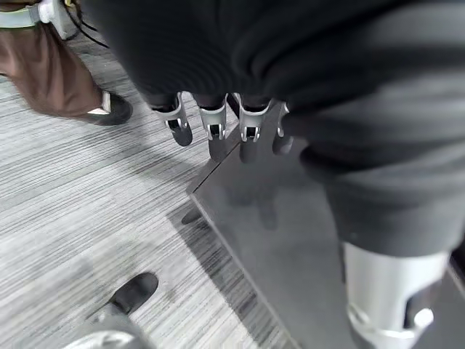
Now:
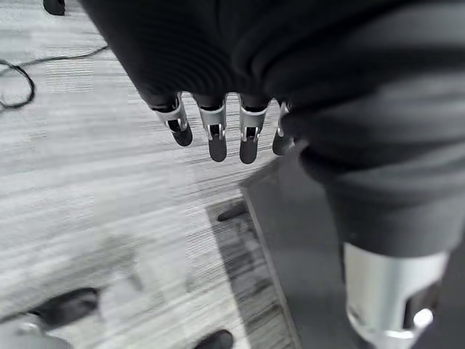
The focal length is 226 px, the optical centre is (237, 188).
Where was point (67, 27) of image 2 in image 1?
out of view
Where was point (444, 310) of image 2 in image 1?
hidden
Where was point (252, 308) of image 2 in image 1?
[239, 295]
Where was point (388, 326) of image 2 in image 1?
on the gripper
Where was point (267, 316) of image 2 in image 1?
[256, 297]
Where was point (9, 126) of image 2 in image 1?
out of view
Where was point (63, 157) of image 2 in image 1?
out of view
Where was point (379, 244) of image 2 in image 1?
on the gripper
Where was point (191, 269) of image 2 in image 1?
[168, 280]
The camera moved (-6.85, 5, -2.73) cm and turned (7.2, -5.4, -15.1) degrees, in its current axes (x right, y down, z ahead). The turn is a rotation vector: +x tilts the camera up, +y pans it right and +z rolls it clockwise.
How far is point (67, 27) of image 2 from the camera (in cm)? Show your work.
In image 1: out of view, so can't triangulate
Depth by eye ≈ 64.4 cm
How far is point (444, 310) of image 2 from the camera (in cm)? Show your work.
In image 1: hidden, so can't triangulate
Depth by eye ≈ 24.0 cm
